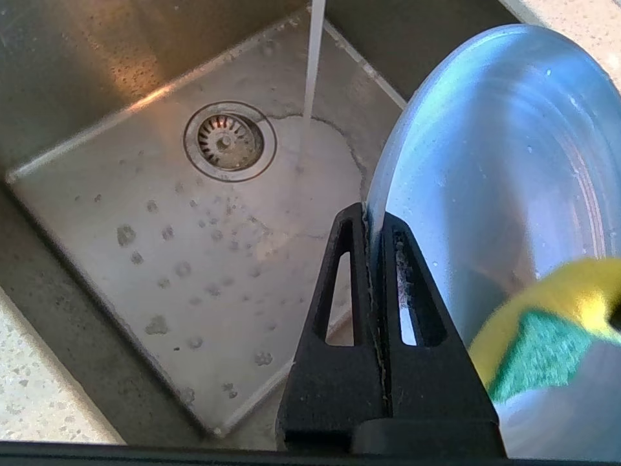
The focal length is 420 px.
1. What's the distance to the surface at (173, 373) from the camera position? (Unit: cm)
The surface at (173, 373) sits about 43.8 cm away.
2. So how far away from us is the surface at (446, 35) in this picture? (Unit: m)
0.507 m or so.
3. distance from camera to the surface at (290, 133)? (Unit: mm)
I'd say 566 mm.
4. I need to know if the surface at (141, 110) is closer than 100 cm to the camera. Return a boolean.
true
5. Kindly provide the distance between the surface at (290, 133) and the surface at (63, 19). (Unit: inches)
I'd say 10.7 in.
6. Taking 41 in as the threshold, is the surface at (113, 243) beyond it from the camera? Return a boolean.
false
